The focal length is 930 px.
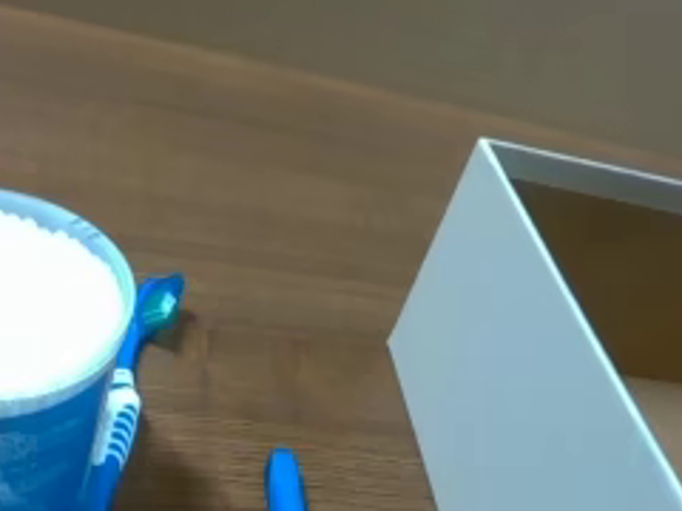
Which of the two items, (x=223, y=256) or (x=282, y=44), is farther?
(x=282, y=44)

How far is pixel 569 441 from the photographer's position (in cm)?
25.6

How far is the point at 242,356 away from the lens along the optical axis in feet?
1.188

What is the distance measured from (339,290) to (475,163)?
0.105 metres

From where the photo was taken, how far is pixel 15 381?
21.2 cm

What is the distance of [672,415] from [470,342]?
5.84 inches

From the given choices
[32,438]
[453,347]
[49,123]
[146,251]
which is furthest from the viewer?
[49,123]

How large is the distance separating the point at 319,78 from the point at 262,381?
1.002 feet

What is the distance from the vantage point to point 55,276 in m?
0.242

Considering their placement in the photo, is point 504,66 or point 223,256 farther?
point 504,66

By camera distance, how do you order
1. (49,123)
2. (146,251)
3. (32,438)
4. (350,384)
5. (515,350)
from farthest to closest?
(49,123), (146,251), (350,384), (515,350), (32,438)

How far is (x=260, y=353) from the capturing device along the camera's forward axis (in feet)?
1.204

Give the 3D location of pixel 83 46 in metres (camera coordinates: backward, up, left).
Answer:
(-0.547, 0.121, 0.150)

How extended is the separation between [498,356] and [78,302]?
0.449 ft

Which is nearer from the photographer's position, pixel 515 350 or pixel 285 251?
pixel 515 350

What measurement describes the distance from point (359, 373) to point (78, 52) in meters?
0.280

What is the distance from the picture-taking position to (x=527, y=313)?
0.290 metres

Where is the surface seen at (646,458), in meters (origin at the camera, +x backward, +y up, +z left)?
(-0.222, -0.049, -0.074)

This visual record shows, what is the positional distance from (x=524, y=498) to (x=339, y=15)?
0.403 metres

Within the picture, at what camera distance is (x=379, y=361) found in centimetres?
38.7

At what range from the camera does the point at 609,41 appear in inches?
25.31

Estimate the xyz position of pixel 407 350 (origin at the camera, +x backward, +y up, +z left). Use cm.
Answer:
(-37.6, -3.9, -2.7)

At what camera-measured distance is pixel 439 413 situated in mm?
337
